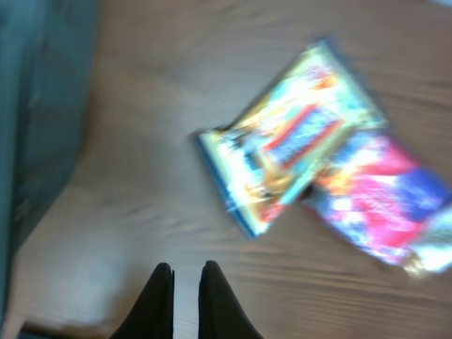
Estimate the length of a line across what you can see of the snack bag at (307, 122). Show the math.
Real size ~ 21.3 cm
Opposite edges: (220, 191), (357, 83)
Apparent size = sqrt((357 - 220)**2 + (191 - 83)**2) = 174 px
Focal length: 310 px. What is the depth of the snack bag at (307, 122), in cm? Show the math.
Distance = focal length * real size / apparent size = 310 * 21.3 / 174 = 37.9 cm
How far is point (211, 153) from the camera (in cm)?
35.1
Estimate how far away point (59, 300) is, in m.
0.41
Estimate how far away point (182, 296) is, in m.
0.42
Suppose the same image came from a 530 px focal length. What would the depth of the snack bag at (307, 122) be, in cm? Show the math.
Distance = focal length * real size / apparent size = 530 * 21.3 / 174 = 64.9 cm
